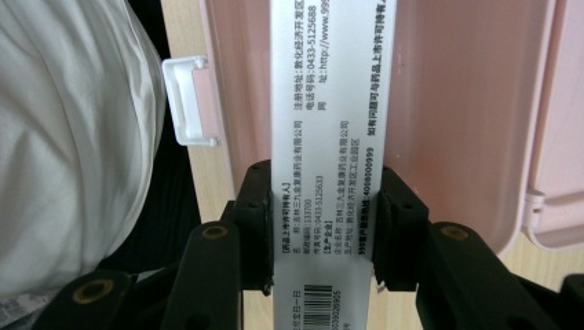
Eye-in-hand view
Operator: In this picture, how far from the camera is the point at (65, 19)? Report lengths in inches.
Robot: Maybe 9.6 in.
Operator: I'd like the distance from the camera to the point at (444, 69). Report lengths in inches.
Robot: Roughly 8.9 in.
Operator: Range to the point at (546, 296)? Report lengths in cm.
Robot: It's 6.0 cm away.
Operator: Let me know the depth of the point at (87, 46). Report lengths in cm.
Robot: The camera is 25.4 cm from the point at (87, 46).
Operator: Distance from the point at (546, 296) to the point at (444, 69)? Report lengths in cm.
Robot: Around 20.4 cm, point to point.
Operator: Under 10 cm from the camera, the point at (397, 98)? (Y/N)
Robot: N
